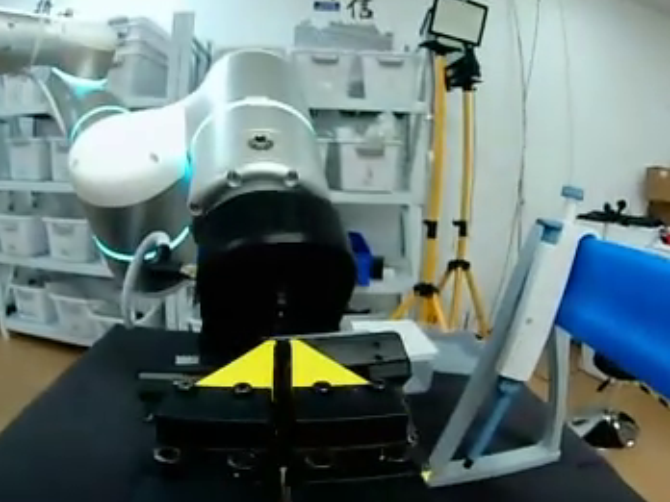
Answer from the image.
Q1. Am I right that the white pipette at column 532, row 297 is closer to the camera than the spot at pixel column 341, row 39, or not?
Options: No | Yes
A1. Yes

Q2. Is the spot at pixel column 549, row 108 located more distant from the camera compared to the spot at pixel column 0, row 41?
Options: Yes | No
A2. Yes

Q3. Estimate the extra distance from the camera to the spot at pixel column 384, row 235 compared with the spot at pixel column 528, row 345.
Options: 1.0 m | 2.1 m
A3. 2.1 m

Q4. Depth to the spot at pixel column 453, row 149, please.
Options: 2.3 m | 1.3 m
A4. 2.3 m

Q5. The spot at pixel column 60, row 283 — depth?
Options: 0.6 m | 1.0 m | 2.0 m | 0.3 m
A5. 2.0 m

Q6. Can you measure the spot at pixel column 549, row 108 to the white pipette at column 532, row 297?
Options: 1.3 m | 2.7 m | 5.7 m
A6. 2.7 m

